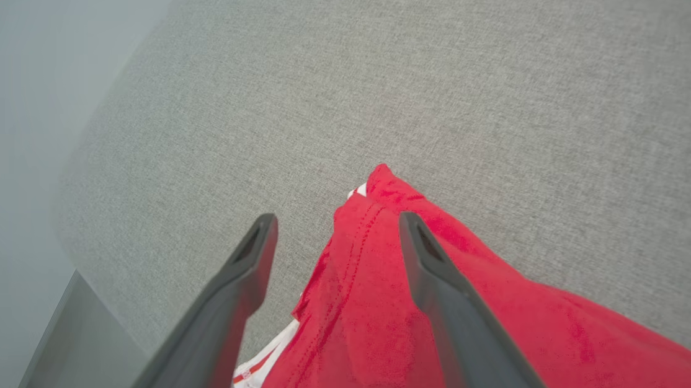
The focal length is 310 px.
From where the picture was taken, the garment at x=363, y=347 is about 0.150 metres away.
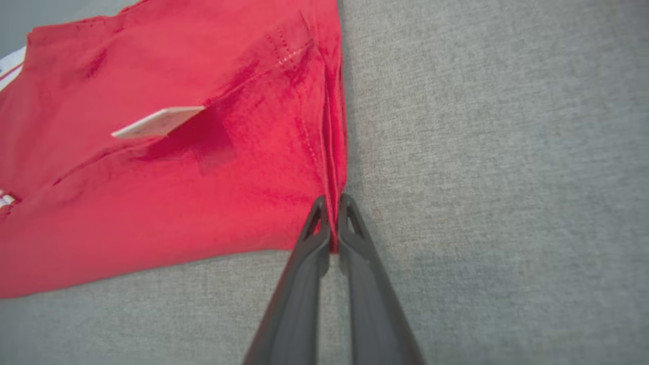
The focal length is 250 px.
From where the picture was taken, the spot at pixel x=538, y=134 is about 0.104 metres away.
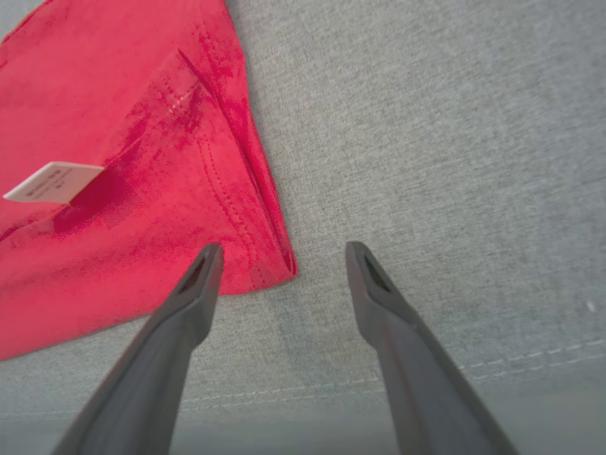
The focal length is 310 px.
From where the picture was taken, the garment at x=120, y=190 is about 0.149 metres away.
